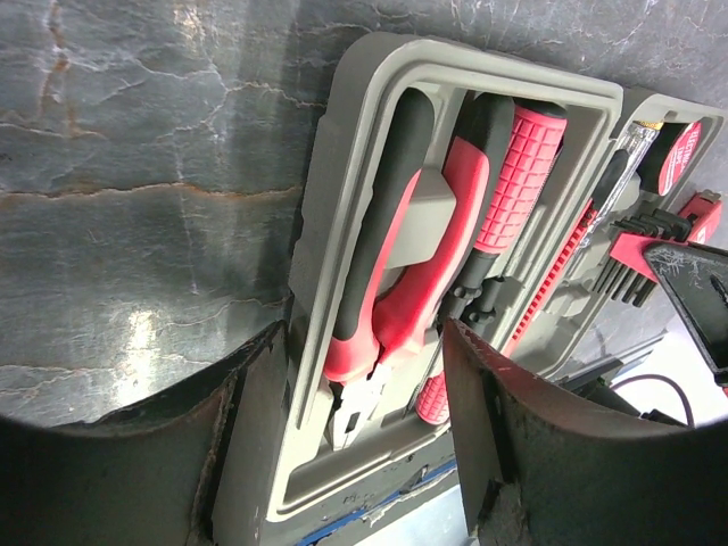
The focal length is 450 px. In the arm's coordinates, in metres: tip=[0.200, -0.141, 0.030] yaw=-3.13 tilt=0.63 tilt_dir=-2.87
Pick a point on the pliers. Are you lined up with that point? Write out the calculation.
Pliers: at (360, 347)
Spot straight below the gripper: (364, 333)
Offset right in the image ≈ -0.003 m
Offset up in the image ≈ -0.004 m
Image right, in the arm's axes = (cos(yaw), sin(yaw)) = (cos(-3.13), sin(-3.13)) = (-1.000, -0.012)
Image up, in the arm's axes = (-sin(yaw), cos(yaw)) = (0.012, -1.000)
Move = offset right · image right + offset up · image up = -0.003 · (-1.000, -0.012) + (-0.004) · (0.012, -1.000) = (0.003, 0.004) m
New position = tip + move = (0.200, -0.141) + (0.003, 0.004) = (0.203, -0.137) m
Length of the move = √(0.003² + 0.004²) = 0.005 m
Lined up (within 0.02 m)? 0.005 < 0.02, so yes
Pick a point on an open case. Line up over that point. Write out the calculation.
Open case: at (341, 171)
Spot straight below the gripper: (364, 333)
Offset right in the image ≈ -0.007 m
Offset up in the image ≈ 0.063 m
Image right, in the arm's axes = (cos(yaw), sin(yaw)) = (cos(-3.13), sin(-3.13)) = (-1.000, -0.012)
Image up, in the arm's axes = (-sin(yaw), cos(yaw)) = (0.012, -1.000)
Move = offset right · image right + offset up · image up = -0.007 · (-1.000, -0.012) + 0.063 · (0.012, -1.000) = (0.008, -0.063) m
New position = tip + move = (0.200, -0.141) + (0.008, -0.063) = (0.208, -0.204) m
Length of the move = √(0.008² + (-0.063)²) = 0.064 m
Lined up before moving (within 0.02 m)? 0.064 ≥ 0.02, so no
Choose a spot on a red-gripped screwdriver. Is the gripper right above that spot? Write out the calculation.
Red-gripped screwdriver: at (518, 171)
Spot straight below the gripper: (364, 333)
Offset right in the image ≈ 0.064 m
Offset up in the image ≈ 0.040 m
Image right, in the arm's axes = (cos(yaw), sin(yaw)) = (cos(-3.13), sin(-3.13)) = (-1.000, -0.012)
Image up, in the arm's axes = (-sin(yaw), cos(yaw)) = (0.012, -1.000)
Move = offset right · image right + offset up · image up = 0.064 · (-1.000, -0.012) + 0.040 · (0.012, -1.000) = (-0.064, -0.041) m
New position = tip + move = (0.200, -0.141) + (-0.064, -0.041) = (0.136, -0.182) m
Length of the move = √((-0.064)² + (-0.041)²) = 0.076 m
Lined up (within 0.02 m)? 0.076 ≥ 0.02, so no
